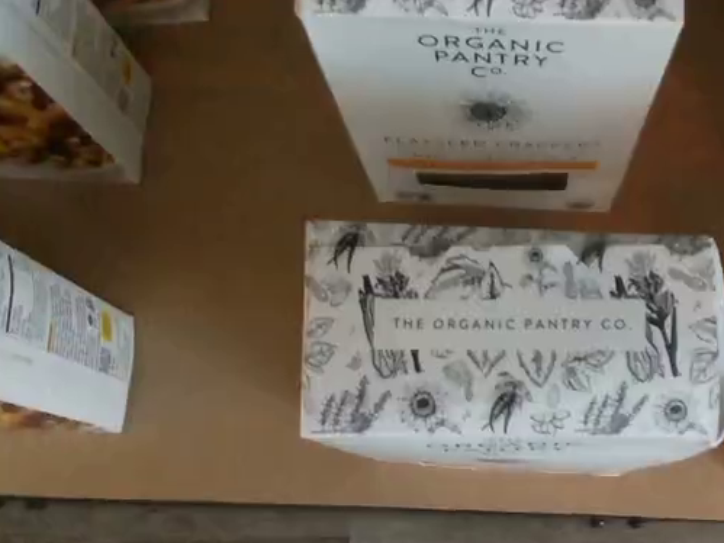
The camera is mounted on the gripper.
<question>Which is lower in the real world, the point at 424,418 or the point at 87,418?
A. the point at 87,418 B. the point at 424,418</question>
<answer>A</answer>
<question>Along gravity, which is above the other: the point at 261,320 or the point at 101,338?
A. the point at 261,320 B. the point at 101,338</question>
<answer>B</answer>
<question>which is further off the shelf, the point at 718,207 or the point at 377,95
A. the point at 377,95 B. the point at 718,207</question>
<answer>A</answer>
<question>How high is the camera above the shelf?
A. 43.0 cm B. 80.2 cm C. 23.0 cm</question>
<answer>A</answer>
